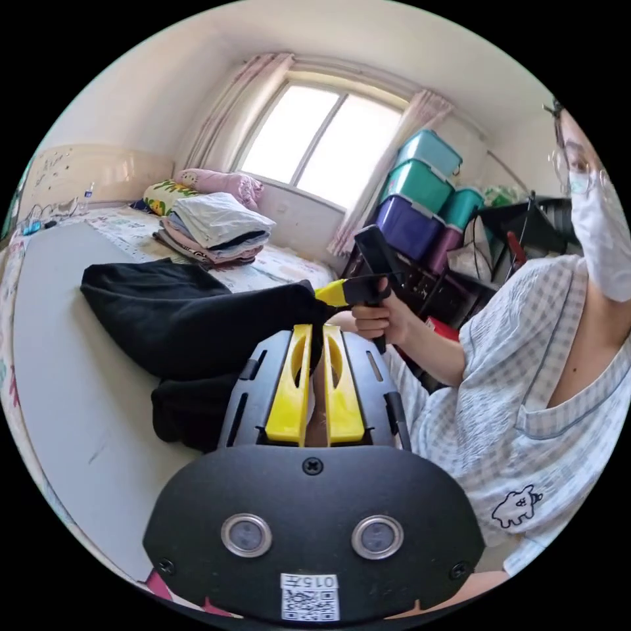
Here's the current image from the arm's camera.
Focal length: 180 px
larger camera distance the spot at pixel x=209, y=243 or the spot at pixel x=285, y=211 - The spot at pixel x=285, y=211.
the spot at pixel x=233, y=457 range from camera - 4.5 centimetres.
the spot at pixel x=367, y=397 depth value - 7.3 centimetres.
the spot at pixel x=305, y=248 z-depth - 170.8 centimetres.
far object the spot at pixel x=302, y=204 vs the spot at pixel x=342, y=344 - The spot at pixel x=302, y=204.
the spot at pixel x=305, y=248 / the spot at pixel x=209, y=243 distance - 126.5 centimetres.
Distance (the spot at pixel x=367, y=397, the spot at pixel x=285, y=211) - 191.1 centimetres.
